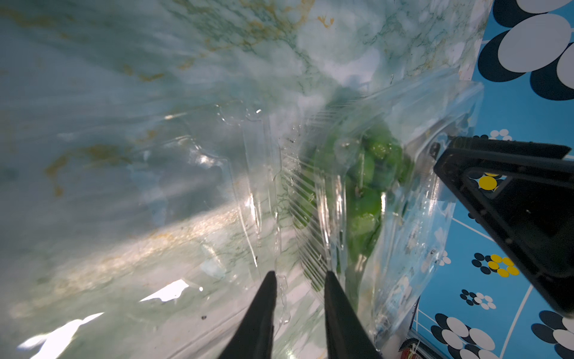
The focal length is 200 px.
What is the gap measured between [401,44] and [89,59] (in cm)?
21.3

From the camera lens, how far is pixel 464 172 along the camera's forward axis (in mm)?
114

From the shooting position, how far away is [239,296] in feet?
0.454

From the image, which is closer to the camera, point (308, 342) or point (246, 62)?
point (246, 62)

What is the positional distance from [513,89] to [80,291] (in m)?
0.576

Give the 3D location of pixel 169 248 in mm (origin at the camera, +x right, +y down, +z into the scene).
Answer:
(-62, 37, 99)

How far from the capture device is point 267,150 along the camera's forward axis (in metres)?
0.121

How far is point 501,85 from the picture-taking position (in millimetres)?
364

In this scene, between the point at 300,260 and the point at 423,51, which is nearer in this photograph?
the point at 300,260

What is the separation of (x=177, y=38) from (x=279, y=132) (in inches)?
2.49

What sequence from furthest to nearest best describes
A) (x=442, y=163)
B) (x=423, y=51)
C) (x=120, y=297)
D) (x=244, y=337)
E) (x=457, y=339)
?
(x=457, y=339), (x=423, y=51), (x=442, y=163), (x=120, y=297), (x=244, y=337)

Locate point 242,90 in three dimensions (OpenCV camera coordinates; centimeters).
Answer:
(-2.7, -3.7, 10.1)

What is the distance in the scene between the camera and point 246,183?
11.8 cm

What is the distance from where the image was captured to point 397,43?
0.580ft

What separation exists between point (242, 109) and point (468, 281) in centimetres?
65.1

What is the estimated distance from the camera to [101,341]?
91mm

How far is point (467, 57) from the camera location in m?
0.308

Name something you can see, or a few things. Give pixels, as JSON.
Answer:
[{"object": "peppers", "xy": [366, 186]}]
